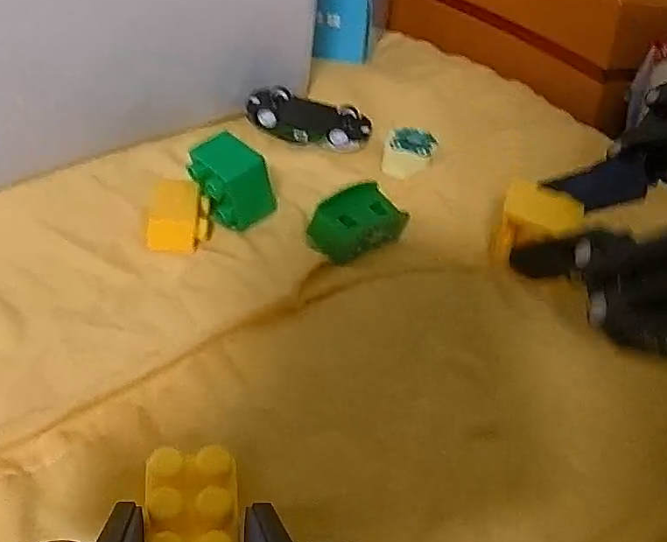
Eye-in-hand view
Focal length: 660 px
Find the black toy car. Give the pixel, then the depth in m.
Answer: (306, 117), 0.330 metres
Point to an orange box, then give the depth in m.
Answer: (527, 3), 0.398 metres
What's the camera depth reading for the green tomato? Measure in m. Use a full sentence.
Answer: This image doesn't seem to have a green tomato in it.
Looking at this photo, what's the depth of the spot at pixel (570, 339)? Measure in m. Use a full sentence.
Answer: The camera sees the spot at pixel (570, 339) at a depth of 0.237 metres.
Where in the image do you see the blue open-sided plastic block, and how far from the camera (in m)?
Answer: I don't see the blue open-sided plastic block anywhere in the frame.
Measure the straight-line distance from the spot at pixel (263, 106) to the long yellow studded brick @ (193, 494). Measure in m. Use a full sentence.
Answer: distance from the spot at pixel (263, 106) to the long yellow studded brick @ (193, 494) is roughly 0.235 metres
